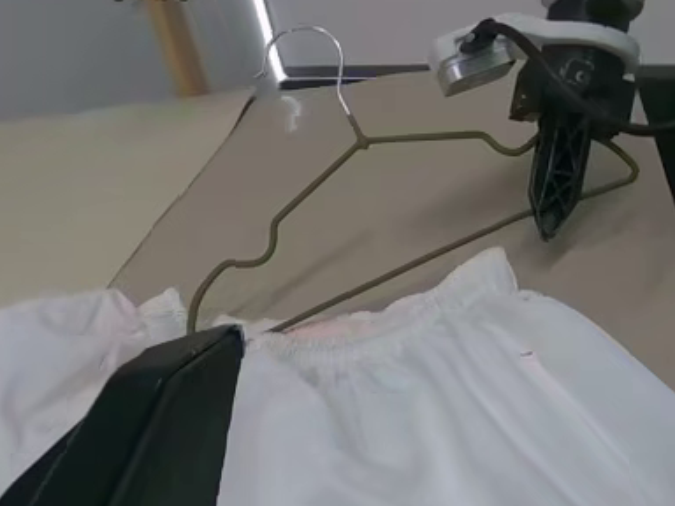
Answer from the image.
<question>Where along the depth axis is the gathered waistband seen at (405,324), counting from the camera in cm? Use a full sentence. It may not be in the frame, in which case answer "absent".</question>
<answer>The gathered waistband seen at (405,324) sits 38.4 cm from the camera.</answer>
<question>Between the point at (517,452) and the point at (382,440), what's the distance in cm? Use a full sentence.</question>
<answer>As the crow flies, the point at (517,452) to the point at (382,440) is 6.3 cm.</answer>
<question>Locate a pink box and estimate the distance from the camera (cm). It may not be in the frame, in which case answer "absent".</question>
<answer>absent</answer>
